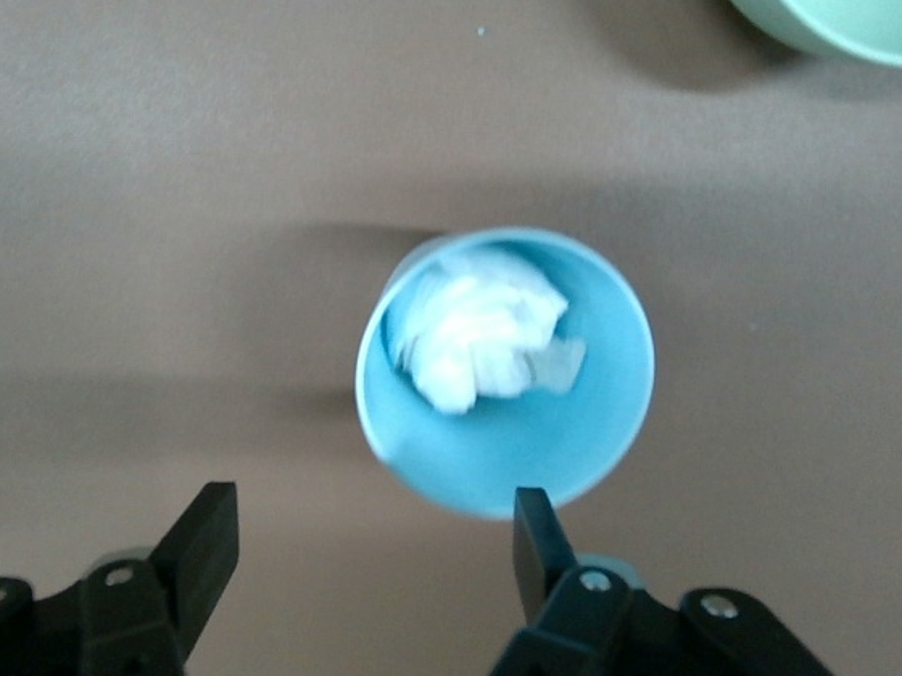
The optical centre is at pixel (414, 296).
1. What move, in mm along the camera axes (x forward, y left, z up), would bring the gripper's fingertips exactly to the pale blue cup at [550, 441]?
[28, -52, 18]
